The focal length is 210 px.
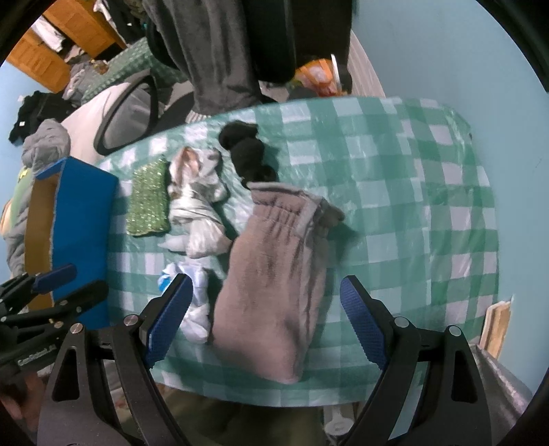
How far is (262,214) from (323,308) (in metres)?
0.117

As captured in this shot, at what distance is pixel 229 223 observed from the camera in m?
0.240

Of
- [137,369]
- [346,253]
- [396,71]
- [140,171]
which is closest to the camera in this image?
[137,369]

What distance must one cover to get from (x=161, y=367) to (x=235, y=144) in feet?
1.056

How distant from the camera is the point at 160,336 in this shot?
0.231 ft

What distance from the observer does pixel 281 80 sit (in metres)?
0.414

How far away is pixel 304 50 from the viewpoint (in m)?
0.725

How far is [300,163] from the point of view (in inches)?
9.20

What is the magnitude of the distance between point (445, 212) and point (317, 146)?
17.9 centimetres

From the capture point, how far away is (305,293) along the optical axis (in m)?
0.177

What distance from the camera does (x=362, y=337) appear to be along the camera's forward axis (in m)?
0.079

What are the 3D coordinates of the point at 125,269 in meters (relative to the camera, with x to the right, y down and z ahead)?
(-0.212, 0.072, 0.264)

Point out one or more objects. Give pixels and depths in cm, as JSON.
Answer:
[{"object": "brown sock", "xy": [275, 274], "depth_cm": 18.1}]

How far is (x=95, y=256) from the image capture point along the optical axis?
25.0 cm

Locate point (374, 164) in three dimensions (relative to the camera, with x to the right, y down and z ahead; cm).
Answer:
(12.5, -6.7, 21.5)

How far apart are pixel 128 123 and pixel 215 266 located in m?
1.093

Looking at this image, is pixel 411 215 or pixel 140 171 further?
pixel 140 171

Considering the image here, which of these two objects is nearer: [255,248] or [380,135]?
[255,248]
